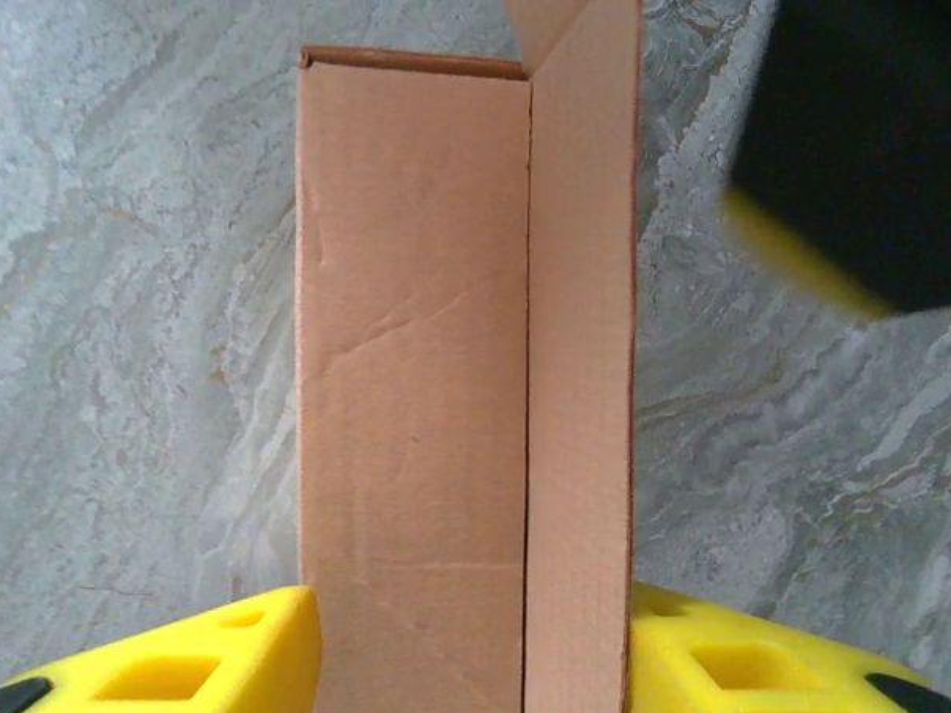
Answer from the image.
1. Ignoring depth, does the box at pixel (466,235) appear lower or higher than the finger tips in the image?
higher
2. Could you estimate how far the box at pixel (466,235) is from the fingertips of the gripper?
6.3cm
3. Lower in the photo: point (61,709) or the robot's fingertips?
point (61,709)
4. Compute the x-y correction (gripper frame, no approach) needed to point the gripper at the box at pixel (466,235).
0.2cm to the right, then 4.8cm up
